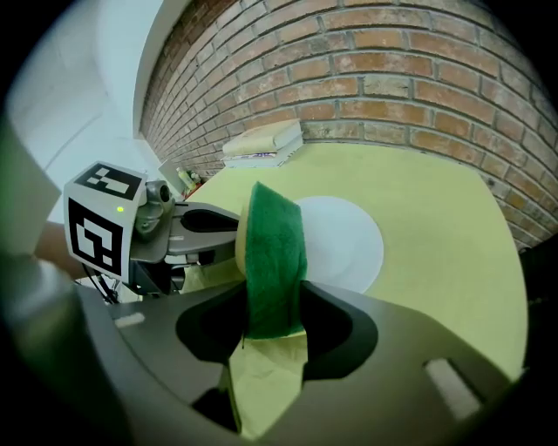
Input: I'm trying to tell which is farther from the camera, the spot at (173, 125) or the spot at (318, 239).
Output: The farther one is the spot at (173, 125).
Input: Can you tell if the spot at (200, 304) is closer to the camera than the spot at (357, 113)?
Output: yes
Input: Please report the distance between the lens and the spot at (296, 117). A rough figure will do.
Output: It's 345 mm away.
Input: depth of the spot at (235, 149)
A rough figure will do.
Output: It's 362 mm away.
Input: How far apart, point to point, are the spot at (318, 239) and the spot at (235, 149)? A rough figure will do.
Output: I'd say 358 mm.
